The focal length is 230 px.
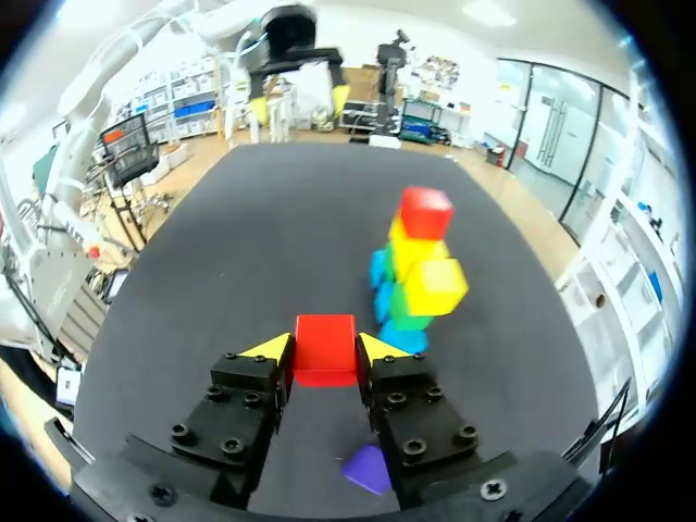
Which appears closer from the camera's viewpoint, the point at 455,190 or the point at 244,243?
the point at 244,243

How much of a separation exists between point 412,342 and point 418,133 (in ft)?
13.71

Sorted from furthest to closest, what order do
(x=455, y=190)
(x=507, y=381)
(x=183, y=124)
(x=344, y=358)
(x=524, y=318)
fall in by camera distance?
(x=183, y=124) > (x=455, y=190) > (x=524, y=318) > (x=507, y=381) > (x=344, y=358)

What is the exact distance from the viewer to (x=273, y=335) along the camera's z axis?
0.20 meters

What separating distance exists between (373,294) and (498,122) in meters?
5.14

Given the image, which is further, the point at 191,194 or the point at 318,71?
the point at 318,71

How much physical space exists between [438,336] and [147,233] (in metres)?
2.09

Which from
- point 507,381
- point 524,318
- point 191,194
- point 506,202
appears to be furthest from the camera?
point 506,202

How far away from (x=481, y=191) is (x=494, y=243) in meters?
0.22

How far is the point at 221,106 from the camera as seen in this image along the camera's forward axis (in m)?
2.95

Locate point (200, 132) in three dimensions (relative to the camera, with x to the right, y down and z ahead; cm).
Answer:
(-252.0, -230.6, 337.3)

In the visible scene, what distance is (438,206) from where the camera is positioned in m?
0.15

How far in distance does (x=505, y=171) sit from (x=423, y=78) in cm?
225.0

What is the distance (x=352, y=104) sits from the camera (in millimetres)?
2978

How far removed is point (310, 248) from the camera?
287 millimetres

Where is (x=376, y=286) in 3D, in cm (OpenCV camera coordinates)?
(4.6, 3.5, 24.1)

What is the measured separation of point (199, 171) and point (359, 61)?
3103mm

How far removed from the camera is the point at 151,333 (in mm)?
180

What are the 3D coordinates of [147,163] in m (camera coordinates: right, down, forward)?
(-1.521, -0.736, 1.305)

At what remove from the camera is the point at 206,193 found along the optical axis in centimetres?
38.4

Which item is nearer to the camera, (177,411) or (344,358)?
(344,358)

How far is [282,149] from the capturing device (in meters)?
0.55

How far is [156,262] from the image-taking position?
25.2 cm
